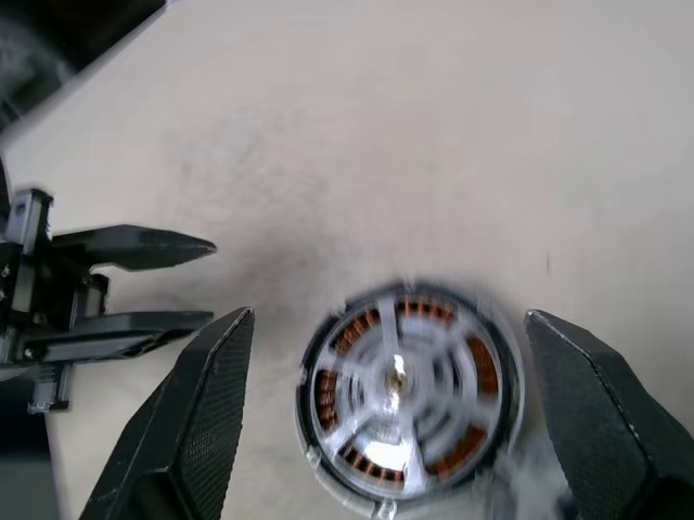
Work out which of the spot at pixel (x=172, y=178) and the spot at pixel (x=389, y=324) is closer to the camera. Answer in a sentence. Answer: Of the spot at pixel (x=172, y=178) and the spot at pixel (x=389, y=324), the one in front from the camera's view is the spot at pixel (x=389, y=324).
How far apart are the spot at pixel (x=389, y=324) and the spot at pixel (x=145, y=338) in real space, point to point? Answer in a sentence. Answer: Taking depth into account, the spot at pixel (x=389, y=324) and the spot at pixel (x=145, y=338) are 100 mm apart.
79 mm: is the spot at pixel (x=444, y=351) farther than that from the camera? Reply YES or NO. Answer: YES.
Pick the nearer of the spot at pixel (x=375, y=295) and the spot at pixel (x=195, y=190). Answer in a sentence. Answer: Of the spot at pixel (x=375, y=295) and the spot at pixel (x=195, y=190), the camera is closer to the spot at pixel (x=375, y=295).
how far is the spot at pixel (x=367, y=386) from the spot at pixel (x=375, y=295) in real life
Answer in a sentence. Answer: The estimated distance from the spot at pixel (x=367, y=386) to the spot at pixel (x=375, y=295) is 37 mm.
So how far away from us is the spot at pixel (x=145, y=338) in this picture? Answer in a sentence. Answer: Measured from the camera, the spot at pixel (x=145, y=338) is 175 mm away.
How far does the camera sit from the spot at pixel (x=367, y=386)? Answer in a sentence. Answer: The spot at pixel (x=367, y=386) sits 153 mm from the camera.
